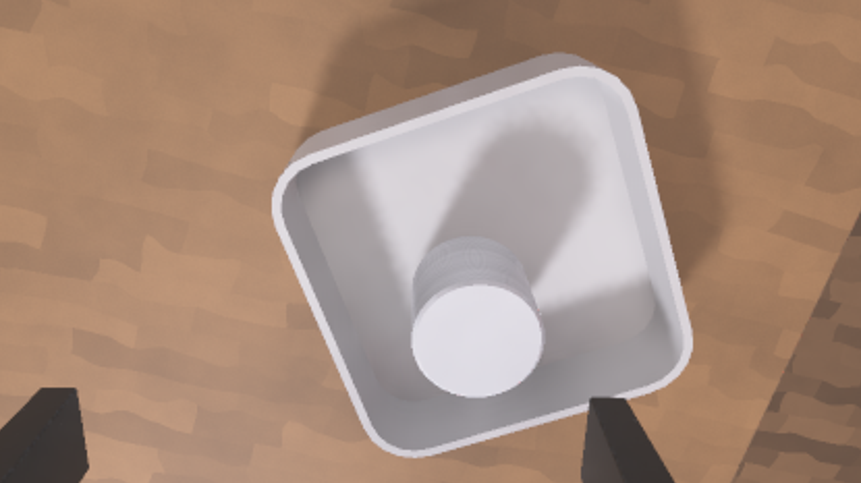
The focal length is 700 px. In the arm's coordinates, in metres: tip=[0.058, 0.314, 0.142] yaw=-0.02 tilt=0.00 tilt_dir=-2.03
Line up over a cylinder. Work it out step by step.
Cylinder: pixel (474, 318)
Where the gripper would land: (373, 201)
Gap right in the picture ≈ 0.040 m
Gap up in the picture ≈ -0.029 m
Picture right, in the arm's axes = (cos(yaw), sin(yaw)) = (cos(-0.02), sin(-0.02)) = (1.000, -0.020)
Picture up, in the arm's axes = (-sin(yaw), cos(yaw)) = (0.020, 1.000)
Move = gap right × picture right + gap up × picture up = 0.040 × (1.000, -0.020) + (-0.029) × (0.020, 1.000) = (0.039, -0.030) m
Goal = tip + move = (0.058, 0.314) + (0.039, -0.030) = (0.097, 0.284) m
Length of the move = √(0.039² + (-0.030)²) = 0.049 m
Lined up before the move (within 0.02 m)? 0.049 ≥ 0.02, so no
